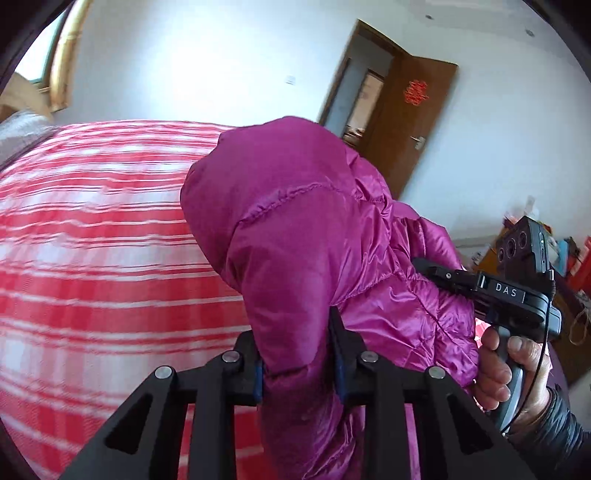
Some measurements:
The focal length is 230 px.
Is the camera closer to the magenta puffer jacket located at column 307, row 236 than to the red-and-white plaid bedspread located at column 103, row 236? yes
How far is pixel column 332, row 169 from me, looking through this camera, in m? ~0.134 metres
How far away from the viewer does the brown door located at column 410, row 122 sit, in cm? ~180.9 centimetres
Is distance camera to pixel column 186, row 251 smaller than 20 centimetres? no
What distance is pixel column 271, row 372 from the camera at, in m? ~0.082 metres
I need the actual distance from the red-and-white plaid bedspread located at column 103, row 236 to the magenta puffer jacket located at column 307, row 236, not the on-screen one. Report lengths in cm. ~30.5 centimetres
